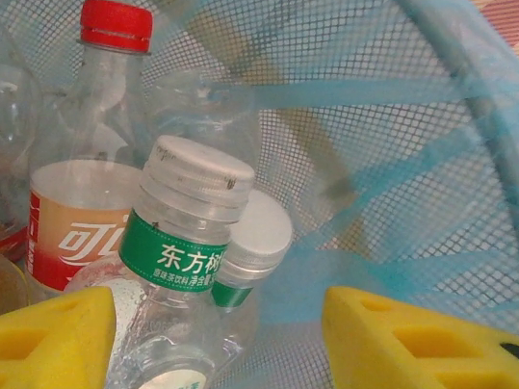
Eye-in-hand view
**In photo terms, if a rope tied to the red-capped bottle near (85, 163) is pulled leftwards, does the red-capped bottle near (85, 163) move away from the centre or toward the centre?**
Away from the centre

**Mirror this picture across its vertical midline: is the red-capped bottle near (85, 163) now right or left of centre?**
Right

